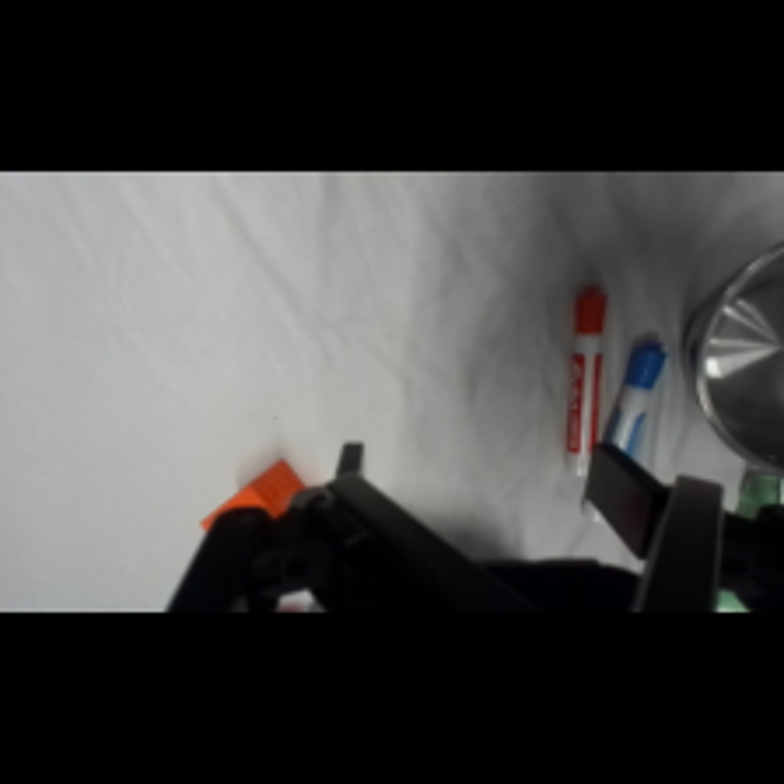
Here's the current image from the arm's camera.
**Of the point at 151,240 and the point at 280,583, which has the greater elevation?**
The point at 280,583.

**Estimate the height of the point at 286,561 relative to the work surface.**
21.9 centimeters.

